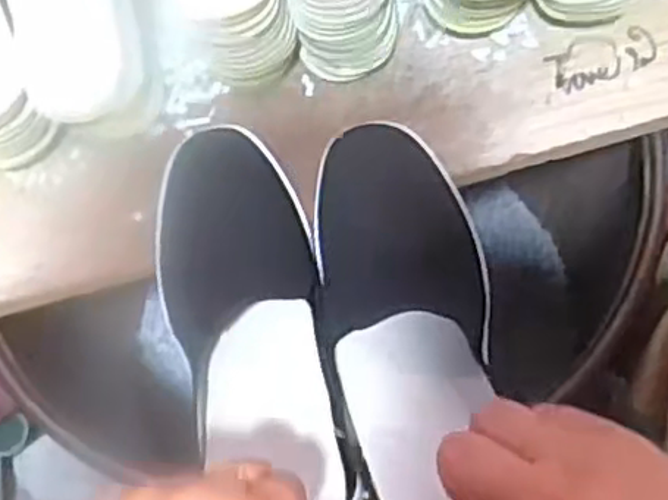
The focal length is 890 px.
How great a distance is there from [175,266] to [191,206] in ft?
0.13

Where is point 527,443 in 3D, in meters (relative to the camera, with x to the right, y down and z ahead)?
(0.073, 0.073, 0.353)

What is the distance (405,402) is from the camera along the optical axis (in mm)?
482

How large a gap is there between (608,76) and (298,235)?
24.2 cm

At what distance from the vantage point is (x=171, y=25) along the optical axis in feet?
2.04

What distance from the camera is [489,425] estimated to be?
1.192 ft

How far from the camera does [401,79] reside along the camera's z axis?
62.6 cm

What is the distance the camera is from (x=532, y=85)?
2.027ft

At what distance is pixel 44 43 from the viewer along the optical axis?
1.940 feet

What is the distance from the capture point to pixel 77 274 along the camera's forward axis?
23.93 inches

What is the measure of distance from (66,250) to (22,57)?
5.30 inches

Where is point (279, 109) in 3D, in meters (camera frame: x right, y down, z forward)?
(-0.039, -0.101, 0.620)

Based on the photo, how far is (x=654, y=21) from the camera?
2.048 feet

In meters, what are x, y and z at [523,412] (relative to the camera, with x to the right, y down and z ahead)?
(0.074, 0.063, 0.364)

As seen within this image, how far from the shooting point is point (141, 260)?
0.60 metres
